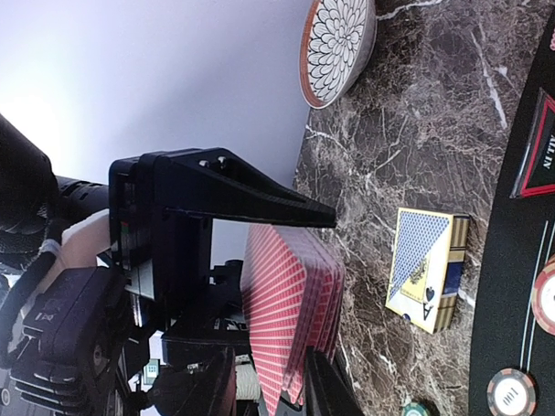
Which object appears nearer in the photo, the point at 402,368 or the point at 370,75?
the point at 402,368

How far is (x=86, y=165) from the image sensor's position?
52.0cm

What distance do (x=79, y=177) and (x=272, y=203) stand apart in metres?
0.559

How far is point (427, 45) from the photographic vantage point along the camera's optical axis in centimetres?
23.8

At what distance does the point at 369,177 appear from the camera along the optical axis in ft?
1.111

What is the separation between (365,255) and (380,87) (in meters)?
0.188

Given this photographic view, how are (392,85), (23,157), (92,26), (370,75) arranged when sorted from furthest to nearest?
(92,26)
(370,75)
(392,85)
(23,157)

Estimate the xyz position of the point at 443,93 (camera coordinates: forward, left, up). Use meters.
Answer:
(0.225, -0.139, 0.095)

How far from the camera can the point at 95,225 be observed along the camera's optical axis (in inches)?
4.97

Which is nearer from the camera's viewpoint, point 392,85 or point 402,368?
point 402,368

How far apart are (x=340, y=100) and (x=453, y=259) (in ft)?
0.923

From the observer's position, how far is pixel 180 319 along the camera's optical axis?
0.160 m

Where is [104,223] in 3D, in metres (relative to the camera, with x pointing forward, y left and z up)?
(0.131, 0.081, -0.007)

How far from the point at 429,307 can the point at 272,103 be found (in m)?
0.441

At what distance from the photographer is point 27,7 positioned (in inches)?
13.18

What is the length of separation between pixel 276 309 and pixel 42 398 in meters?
0.088

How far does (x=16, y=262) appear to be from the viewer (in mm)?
166

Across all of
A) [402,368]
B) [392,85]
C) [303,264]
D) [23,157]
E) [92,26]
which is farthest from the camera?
[92,26]

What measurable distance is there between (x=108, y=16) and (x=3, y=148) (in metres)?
0.425

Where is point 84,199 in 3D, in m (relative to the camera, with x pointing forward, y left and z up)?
(0.156, 0.110, 0.005)

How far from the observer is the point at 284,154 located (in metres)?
0.600

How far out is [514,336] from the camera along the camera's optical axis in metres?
0.148

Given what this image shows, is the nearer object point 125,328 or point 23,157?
point 125,328
